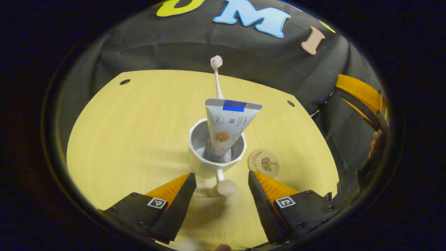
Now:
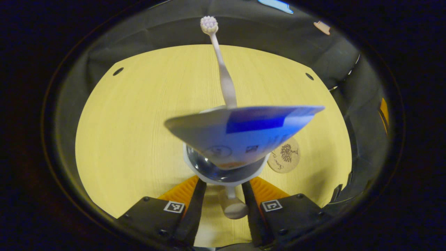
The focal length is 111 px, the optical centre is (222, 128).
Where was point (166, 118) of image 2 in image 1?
[167, 130]
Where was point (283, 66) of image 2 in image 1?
[267, 95]
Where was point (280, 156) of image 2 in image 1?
[261, 166]
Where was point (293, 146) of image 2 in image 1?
[272, 159]
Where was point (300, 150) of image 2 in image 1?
[279, 163]
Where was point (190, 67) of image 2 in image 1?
[189, 91]
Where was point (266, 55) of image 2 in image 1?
[253, 85]
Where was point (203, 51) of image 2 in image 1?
[201, 79]
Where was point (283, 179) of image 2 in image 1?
hidden
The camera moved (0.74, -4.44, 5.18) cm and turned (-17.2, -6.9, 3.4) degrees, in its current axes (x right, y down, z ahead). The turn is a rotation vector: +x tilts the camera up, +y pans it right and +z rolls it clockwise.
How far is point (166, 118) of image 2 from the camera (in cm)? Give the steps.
Same point in image 1: (167, 130)
Lens distortion: too large to triangulate
Depth: about 20.8 cm
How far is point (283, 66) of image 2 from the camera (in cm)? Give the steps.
Same point in image 1: (267, 95)
Lens distortion: too large to triangulate
Depth: about 35.9 cm
